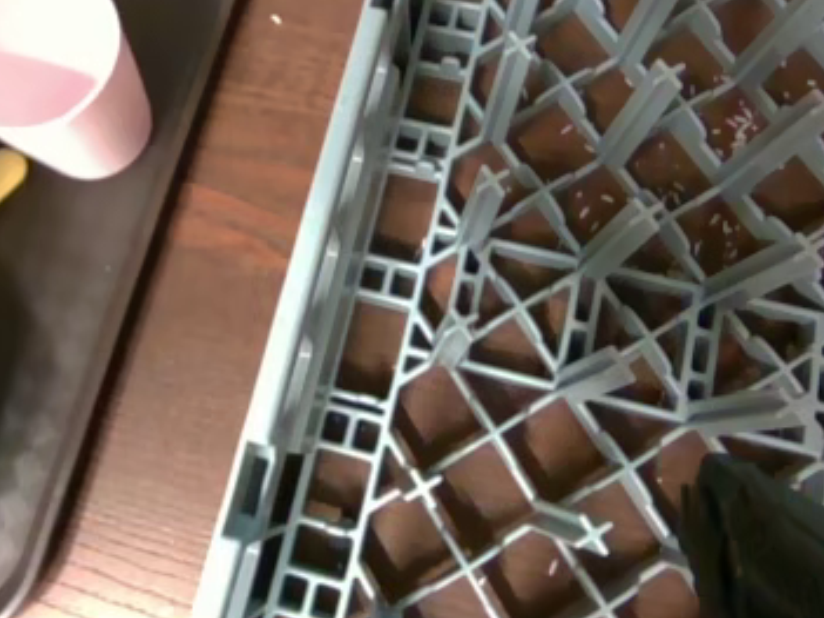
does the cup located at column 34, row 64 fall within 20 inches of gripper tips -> Yes.
